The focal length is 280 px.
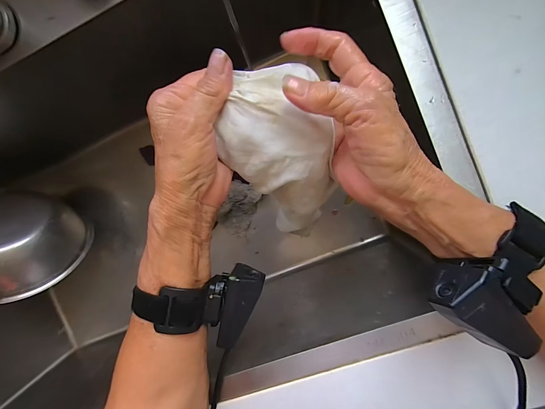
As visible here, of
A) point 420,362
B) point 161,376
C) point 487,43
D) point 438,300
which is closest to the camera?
point 438,300

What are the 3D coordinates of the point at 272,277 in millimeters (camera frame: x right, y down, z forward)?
(0, 118, 448)

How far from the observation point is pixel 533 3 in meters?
0.337

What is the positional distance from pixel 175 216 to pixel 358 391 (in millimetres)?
224

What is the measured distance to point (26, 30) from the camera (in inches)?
10.29

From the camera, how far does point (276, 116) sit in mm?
208

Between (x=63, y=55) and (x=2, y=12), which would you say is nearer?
(x=2, y=12)

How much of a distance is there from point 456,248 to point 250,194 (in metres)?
0.296

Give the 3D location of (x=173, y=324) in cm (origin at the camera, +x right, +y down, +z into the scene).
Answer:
(-7.6, 9.3, 21.4)

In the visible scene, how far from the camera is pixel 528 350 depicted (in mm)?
170

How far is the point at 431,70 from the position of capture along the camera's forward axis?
21.8 cm

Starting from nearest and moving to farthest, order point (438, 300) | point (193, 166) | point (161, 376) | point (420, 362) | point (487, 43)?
point (438, 300)
point (193, 166)
point (161, 376)
point (420, 362)
point (487, 43)

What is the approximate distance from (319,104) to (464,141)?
127 mm

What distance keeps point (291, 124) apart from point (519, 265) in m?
0.172

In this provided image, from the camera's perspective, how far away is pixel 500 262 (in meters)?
0.168

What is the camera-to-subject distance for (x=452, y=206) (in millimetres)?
186

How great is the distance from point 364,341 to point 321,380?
5.5 centimetres

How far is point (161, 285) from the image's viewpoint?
0.697 ft

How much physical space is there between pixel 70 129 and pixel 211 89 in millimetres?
447

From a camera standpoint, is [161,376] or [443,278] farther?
[161,376]

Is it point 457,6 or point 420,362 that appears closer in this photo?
point 420,362

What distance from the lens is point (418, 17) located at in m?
0.214

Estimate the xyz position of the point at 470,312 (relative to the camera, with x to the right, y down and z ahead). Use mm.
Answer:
(112, 61, 157)
